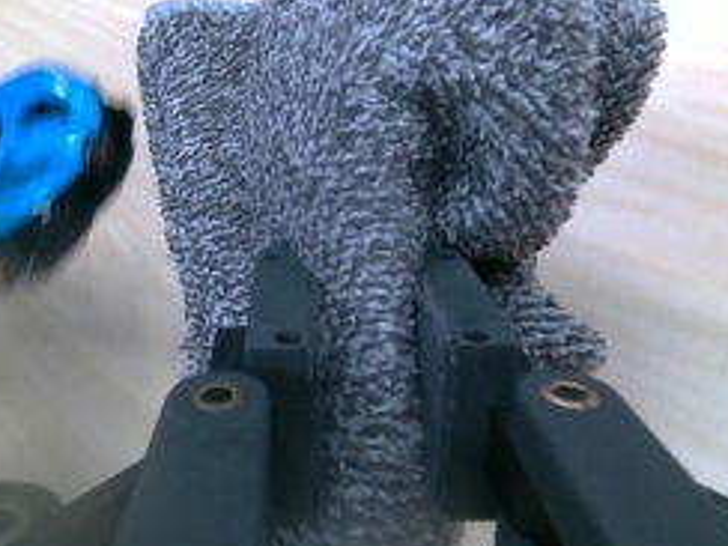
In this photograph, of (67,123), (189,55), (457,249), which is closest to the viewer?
(457,249)

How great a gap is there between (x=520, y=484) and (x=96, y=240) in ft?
0.796

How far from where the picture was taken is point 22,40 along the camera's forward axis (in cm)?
39.6

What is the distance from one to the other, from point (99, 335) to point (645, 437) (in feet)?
0.715

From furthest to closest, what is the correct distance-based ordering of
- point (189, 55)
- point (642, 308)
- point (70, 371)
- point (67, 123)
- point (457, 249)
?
point (70, 371) > point (642, 308) > point (67, 123) > point (189, 55) > point (457, 249)

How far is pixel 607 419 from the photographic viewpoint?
0.068m

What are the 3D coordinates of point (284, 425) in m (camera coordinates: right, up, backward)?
(-0.009, -0.017, -0.074)

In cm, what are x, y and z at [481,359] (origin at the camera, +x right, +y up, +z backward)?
(1.3, -1.0, -7.4)

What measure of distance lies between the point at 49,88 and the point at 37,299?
0.120m

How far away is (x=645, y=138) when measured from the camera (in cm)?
23.0

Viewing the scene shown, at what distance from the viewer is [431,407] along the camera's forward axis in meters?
0.081

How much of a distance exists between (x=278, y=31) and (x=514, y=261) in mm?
52

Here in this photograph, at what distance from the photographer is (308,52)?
0.096 metres

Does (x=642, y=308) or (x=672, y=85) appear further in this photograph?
(x=672, y=85)

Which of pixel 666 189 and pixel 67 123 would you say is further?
pixel 666 189

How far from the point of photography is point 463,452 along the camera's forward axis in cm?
7.7

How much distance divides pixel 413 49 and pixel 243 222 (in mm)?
42

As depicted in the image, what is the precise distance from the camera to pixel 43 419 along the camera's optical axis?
22.7 centimetres

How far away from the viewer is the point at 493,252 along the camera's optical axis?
0.099 meters

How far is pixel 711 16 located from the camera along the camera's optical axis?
0.828 ft

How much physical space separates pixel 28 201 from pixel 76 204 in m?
0.011

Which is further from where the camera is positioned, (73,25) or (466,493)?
(73,25)

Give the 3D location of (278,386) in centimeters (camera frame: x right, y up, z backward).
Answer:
(-1.0, -1.3, -7.3)
